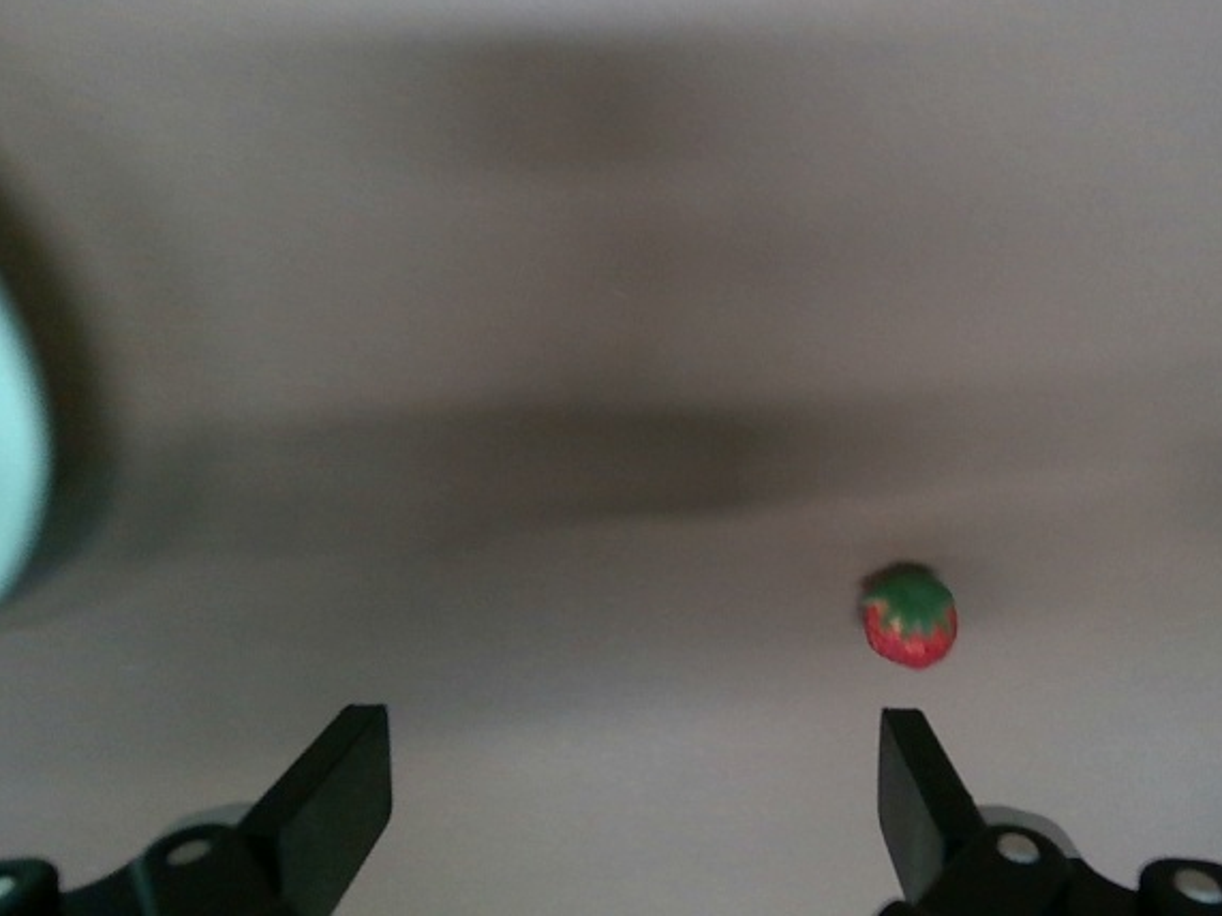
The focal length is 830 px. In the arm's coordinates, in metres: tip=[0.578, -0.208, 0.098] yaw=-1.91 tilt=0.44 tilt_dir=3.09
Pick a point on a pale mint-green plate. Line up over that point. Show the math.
Pale mint-green plate: pixel (24, 422)
Spot straight below the gripper: (607, 453)
Offset right in the picture: about -0.144 m
Offset up in the picture: about 0.035 m
Picture right, in the arm's axes = (cos(yaw), sin(yaw)) = (cos(-1.91), sin(-1.91)) = (-0.333, -0.943)
Picture up, in the arm's axes = (-sin(yaw), cos(yaw)) = (0.943, -0.333)
Move = offset right * picture right + offset up * picture up = -0.144 * (-0.333, -0.943) + 0.035 * (0.943, -0.333) = (0.081, 0.124) m
Goal = tip + move = (0.578, -0.208) + (0.081, 0.124) = (0.659, -0.084) m
Distance to move = sqrt(0.081^2 + 0.124^2) = 0.148 m
Lined up to begin with (within 0.02 m)? 0.148 >= 0.02, so no
